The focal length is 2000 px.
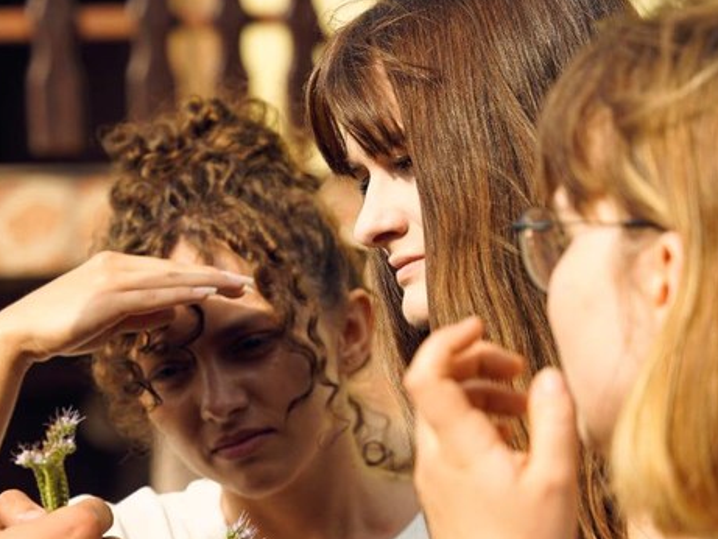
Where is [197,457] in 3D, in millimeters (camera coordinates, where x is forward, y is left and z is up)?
(2562, 208, -241)

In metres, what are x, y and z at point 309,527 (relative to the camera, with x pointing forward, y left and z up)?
(2.58, 0.06, -0.33)

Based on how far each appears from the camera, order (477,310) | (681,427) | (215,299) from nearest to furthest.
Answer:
(681,427) < (477,310) < (215,299)

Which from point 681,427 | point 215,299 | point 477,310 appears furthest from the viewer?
point 215,299

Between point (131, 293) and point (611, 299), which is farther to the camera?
point (131, 293)

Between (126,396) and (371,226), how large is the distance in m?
0.69

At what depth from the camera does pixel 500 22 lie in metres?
2.10

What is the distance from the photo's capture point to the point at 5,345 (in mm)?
2345

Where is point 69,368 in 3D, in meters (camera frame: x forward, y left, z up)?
(5.67, 0.83, -0.28)

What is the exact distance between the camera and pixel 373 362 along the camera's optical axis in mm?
2961

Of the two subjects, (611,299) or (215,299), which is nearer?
(611,299)

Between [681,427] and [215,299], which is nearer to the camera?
[681,427]

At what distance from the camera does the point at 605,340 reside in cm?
152

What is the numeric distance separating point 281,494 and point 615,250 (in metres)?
1.19

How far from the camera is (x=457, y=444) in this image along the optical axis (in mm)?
1531

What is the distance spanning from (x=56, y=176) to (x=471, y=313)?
307 cm

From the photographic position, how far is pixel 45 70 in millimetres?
5001

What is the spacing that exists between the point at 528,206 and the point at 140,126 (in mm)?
1003

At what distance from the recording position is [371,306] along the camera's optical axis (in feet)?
9.28

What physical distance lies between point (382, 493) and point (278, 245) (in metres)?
0.36

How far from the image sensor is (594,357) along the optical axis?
1522 millimetres

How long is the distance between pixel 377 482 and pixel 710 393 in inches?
52.6

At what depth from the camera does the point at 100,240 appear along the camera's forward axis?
2.89 meters
